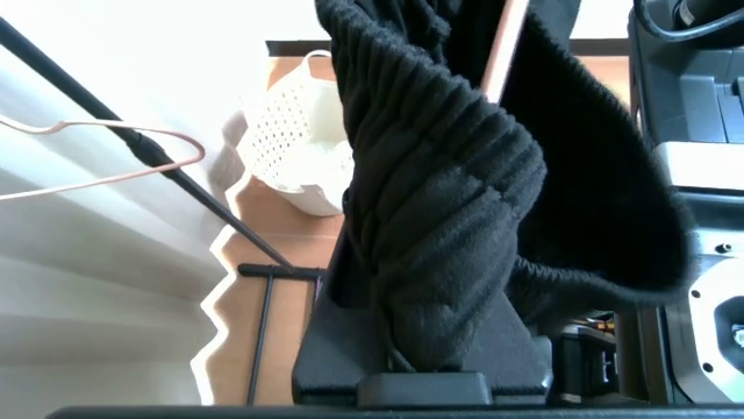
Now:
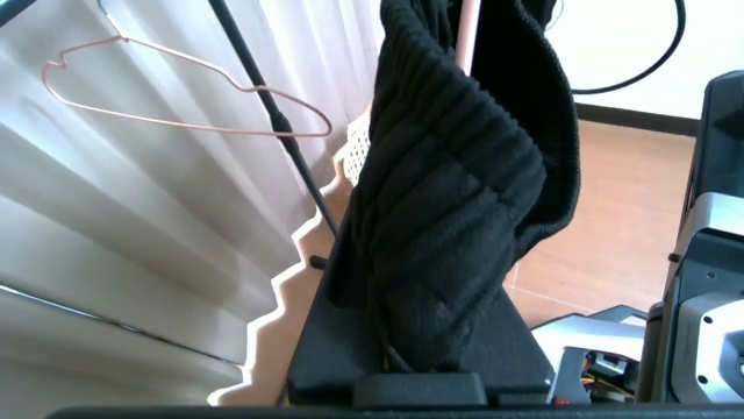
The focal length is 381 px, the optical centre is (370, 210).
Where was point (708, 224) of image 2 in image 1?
[672, 180]
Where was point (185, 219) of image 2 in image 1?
[61, 281]
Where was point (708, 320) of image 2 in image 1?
[696, 294]
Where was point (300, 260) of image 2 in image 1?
[227, 272]
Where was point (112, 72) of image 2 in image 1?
out of view
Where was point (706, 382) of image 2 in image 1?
[711, 370]
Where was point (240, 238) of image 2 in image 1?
[146, 274]
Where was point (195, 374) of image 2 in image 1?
out of view
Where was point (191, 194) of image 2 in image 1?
[59, 249]
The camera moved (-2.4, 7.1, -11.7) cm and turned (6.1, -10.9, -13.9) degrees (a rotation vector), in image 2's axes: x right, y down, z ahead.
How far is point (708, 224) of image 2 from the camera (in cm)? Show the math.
In image 1: (672, 180)
Lens distortion: small
Corrected for the turn = (672, 180) rotated by (-6.1, 10.9, 13.9) degrees = (808, 317)
Parallax in x = 808 − 708 = 100 px
Pixels from centre = 808 − 370 = 438 px
Depth = (focal length × move right − pixels from centre × move ahead) ÷ parallax = (381 × (-2.4) − 438 × (-11.7)) ÷ 100 = (-914.4 − (-5124.6)) ÷ 100 = 4210.2 ÷ 100 = 42.1 cm
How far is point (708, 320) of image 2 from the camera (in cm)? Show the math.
In image 1: (696, 294)
Lens distortion: small
Corrected for the turn = (696, 294) rotated by (-6.1, 10.9, 13.9) degrees = (822, 469)
Parallax in y = 469 − 320 = 149 px
Pixels from centre = 469 − 210 = 259 px
Depth = (focal length × move down − pixels from centre × move ahead) ÷ parallax = (381 × 7.1 − 259 × (-11.7)) ÷ 149 = (2705.1 − (-3030.3)) ÷ 149 = 5735.4 ÷ 149 = 38.5 cm
